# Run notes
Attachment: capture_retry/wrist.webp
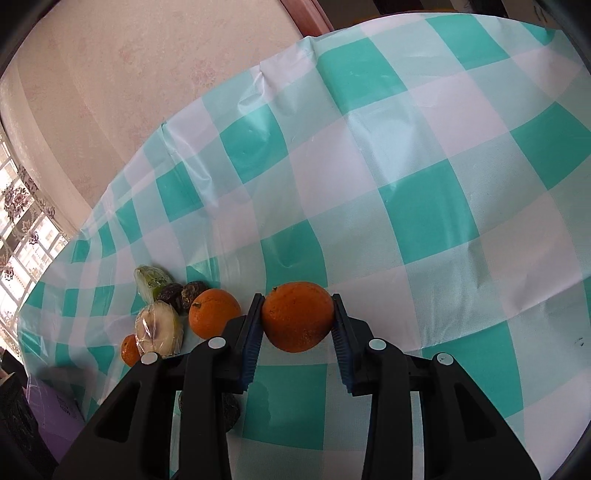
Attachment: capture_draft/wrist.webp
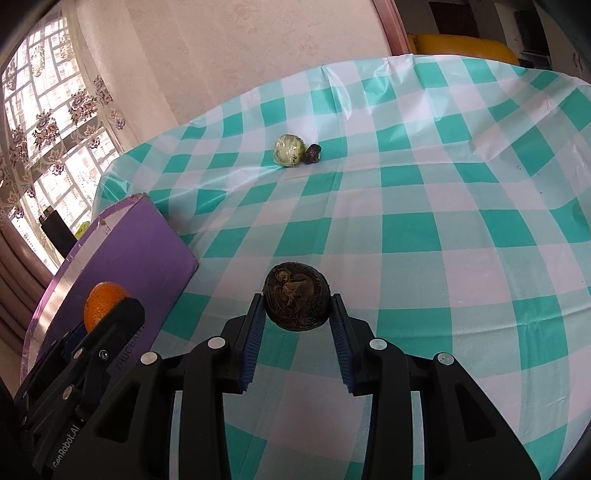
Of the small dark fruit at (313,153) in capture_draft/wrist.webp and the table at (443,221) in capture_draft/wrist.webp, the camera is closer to the table.
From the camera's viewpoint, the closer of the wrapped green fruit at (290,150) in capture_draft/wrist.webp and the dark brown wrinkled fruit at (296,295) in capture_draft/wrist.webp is the dark brown wrinkled fruit.
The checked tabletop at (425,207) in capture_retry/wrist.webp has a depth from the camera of 132 millimetres.
